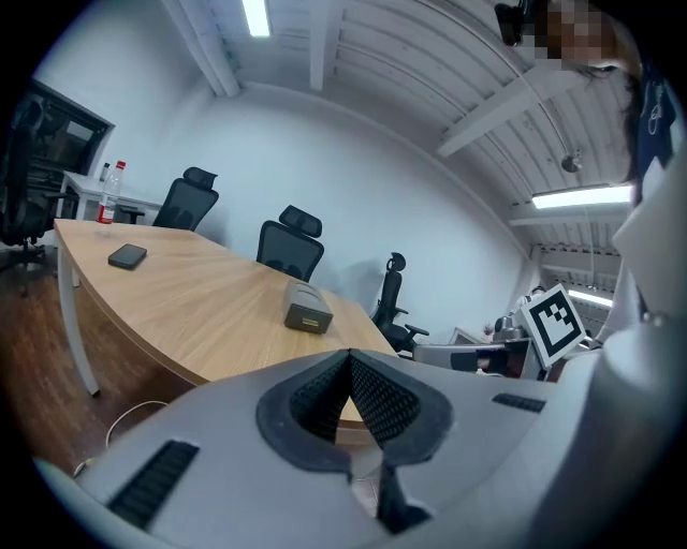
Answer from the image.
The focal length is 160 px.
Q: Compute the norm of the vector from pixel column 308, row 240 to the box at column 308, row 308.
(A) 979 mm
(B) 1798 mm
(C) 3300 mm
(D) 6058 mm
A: A
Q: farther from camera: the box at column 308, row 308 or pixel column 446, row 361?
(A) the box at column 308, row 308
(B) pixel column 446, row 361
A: A
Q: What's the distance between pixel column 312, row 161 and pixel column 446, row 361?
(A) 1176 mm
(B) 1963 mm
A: B
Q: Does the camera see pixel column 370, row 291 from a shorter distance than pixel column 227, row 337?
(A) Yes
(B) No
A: B
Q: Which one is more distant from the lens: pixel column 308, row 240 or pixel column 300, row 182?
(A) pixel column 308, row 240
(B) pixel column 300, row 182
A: B
